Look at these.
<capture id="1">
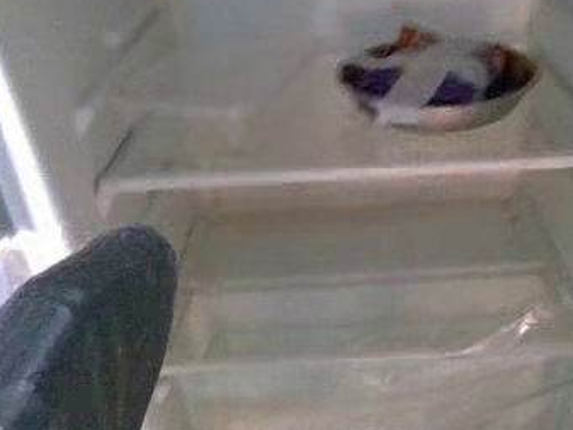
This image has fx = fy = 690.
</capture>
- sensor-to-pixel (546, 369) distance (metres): 0.58
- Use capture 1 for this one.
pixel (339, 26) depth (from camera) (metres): 0.66
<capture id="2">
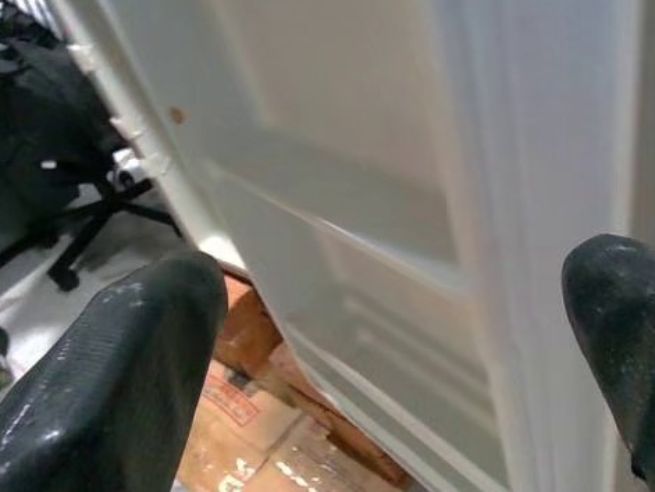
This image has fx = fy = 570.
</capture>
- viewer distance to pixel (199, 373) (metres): 0.09
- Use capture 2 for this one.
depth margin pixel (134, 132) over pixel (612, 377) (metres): 0.87
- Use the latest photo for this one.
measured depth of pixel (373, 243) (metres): 0.38
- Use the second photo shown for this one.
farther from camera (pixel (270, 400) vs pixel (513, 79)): pixel (270, 400)
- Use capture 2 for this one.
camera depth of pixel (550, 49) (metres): 0.22
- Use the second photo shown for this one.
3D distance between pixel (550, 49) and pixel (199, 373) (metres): 0.19
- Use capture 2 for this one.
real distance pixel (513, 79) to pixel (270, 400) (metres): 0.97
